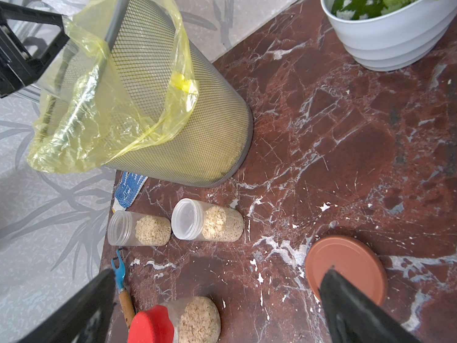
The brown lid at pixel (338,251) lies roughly 224 mm from the fingertips.
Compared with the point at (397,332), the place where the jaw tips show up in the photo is higher.
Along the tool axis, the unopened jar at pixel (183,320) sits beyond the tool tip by 110 mm.
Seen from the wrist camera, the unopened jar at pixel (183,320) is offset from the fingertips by 49 mm to the left.
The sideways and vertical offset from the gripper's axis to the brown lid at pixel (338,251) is 148 mm to the right and 118 mm down.
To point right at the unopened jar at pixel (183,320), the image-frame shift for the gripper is down.
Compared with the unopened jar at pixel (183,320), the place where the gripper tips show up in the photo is higher.
